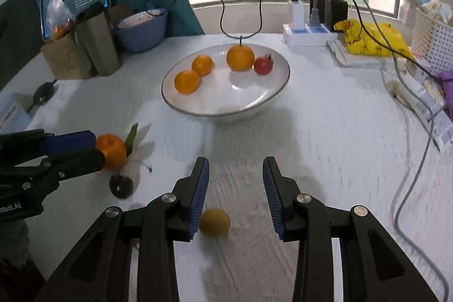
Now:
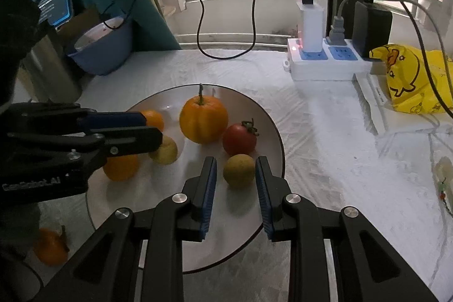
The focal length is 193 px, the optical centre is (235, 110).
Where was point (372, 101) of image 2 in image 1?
[337, 51]
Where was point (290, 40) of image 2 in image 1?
[284, 25]
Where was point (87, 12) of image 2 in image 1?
[123, 5]
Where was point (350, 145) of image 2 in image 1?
[325, 71]
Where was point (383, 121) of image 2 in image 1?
[343, 59]
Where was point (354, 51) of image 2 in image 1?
[325, 29]
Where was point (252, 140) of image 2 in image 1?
[270, 64]
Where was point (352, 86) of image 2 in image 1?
[325, 48]
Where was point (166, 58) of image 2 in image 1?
[196, 40]
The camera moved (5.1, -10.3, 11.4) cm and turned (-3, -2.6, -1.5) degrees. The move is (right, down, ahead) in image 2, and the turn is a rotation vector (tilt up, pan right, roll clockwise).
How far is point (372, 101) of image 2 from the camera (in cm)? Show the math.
Same point in image 1: (337, 51)
Lens distortion: too large to triangulate
Depth ≈ 16.1 cm
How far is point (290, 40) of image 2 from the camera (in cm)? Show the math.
Same point in image 1: (284, 25)
Lens distortion: too large to triangulate
Depth ≈ 25.1 cm
